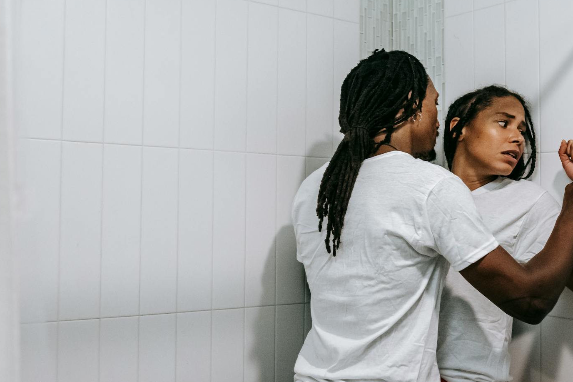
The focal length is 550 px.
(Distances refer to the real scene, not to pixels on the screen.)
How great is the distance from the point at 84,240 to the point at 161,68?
435mm

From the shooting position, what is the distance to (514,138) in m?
1.19

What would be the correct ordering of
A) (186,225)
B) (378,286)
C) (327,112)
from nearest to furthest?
(378,286)
(186,225)
(327,112)

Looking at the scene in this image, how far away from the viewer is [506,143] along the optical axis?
1200 mm

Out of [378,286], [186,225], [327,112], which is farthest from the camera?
[327,112]

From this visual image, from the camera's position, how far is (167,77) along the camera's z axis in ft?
4.19

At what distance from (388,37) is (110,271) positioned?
1.06 m

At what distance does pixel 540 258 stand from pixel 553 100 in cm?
34

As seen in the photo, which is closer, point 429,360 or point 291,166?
point 429,360

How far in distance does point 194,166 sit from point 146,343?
0.43m

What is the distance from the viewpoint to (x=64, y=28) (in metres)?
1.14

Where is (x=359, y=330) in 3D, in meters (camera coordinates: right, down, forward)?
(0.14, 0.28, 1.11)

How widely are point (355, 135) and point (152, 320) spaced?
62 cm

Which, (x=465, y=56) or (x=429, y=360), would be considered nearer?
(x=429, y=360)

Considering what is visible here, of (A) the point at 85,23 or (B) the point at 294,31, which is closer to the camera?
(A) the point at 85,23

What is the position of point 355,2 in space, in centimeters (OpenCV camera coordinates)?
(20, -56, 164)

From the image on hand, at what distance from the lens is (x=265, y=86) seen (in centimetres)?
145

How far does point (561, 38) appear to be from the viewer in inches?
44.1

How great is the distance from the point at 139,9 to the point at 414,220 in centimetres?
77

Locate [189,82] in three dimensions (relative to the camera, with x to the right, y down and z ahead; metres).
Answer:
(-0.23, -0.26, 1.31)

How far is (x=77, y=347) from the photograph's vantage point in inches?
45.2

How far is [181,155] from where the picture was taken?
1299mm

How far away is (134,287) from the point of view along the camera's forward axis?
122 centimetres
